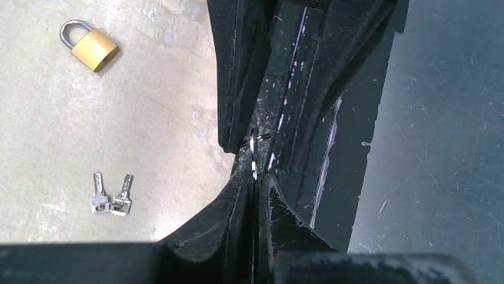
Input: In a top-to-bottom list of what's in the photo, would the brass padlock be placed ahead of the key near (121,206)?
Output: yes
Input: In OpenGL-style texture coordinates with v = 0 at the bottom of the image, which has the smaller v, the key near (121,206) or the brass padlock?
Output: the key
